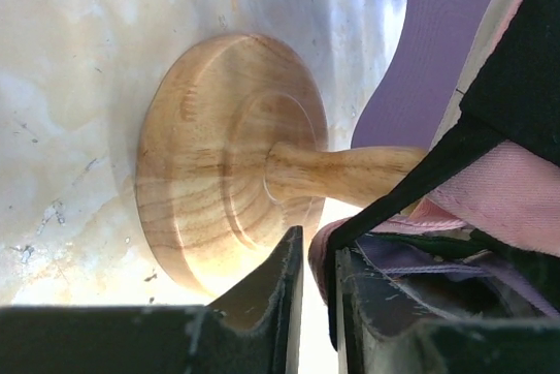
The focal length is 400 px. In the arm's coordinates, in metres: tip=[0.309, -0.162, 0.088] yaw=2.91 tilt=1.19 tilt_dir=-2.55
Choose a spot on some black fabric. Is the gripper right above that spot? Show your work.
Black fabric: pixel (556, 88)
Where the gripper would land: (318, 238)
Gap right in the image: about -0.004 m
Gap up in the image: about 0.049 m
Image right, in the arm's axes = (cos(yaw), sin(yaw)) = (cos(2.91), sin(2.91)) = (-0.973, 0.230)
Image up, in the arm's axes = (-sin(yaw), cos(yaw)) = (-0.230, -0.973)
Move = gap right * image right + gap up * image up = -0.004 * (-0.973, 0.230) + 0.049 * (-0.230, -0.973) = (-0.007, -0.049) m
Target = tip + move = (0.309, -0.162) + (-0.007, -0.049) = (0.302, -0.211) m
Distance to move = sqrt((-0.007)^2 + (-0.049)^2) = 0.049 m
Lined up (within 0.02 m)? 0.049 >= 0.02, so no
